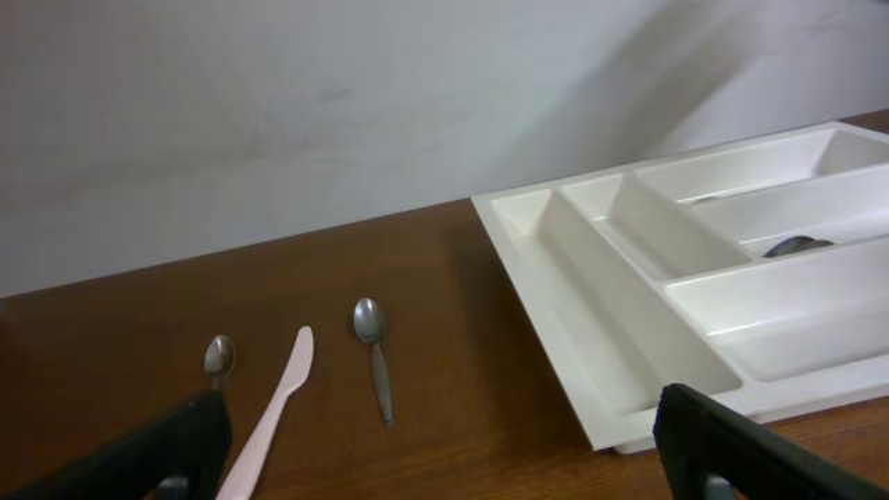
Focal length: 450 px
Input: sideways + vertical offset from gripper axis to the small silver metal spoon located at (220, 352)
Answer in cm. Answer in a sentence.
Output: Shift 20.1 centimetres left and 18.4 centimetres down.
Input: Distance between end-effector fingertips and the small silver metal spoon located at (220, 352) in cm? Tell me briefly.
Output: 36.8 centimetres from the fingertips.
